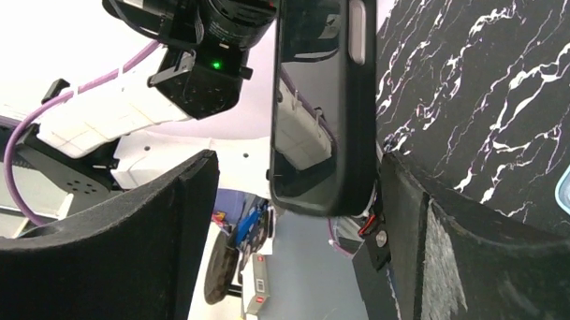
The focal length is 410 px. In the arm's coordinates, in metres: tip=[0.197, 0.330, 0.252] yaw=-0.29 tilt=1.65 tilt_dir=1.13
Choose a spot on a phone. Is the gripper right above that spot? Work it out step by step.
Phone: pixel (325, 162)
Spot straight below the gripper: (297, 158)
Gap right in the image ~ 0.020 m
Gap up in the image ~ -0.018 m
Image right, in the arm's axes = (cos(yaw), sin(yaw)) = (cos(-0.29), sin(-0.29)) = (0.958, -0.286)
Image up, in the arm's axes = (-sin(yaw), cos(yaw)) = (0.286, 0.958)
Move = gap right * image right + gap up * image up = 0.020 * (0.958, -0.286) + (-0.018) * (0.286, 0.958) = (0.014, -0.023) m
Target = tip + move = (0.197, 0.330) + (0.014, -0.023) = (0.211, 0.307) m
Distance to move = sqrt(0.014**2 + (-0.023)**2) = 0.027 m
Lined up (within 0.02 m)? 0.027 >= 0.02, so no
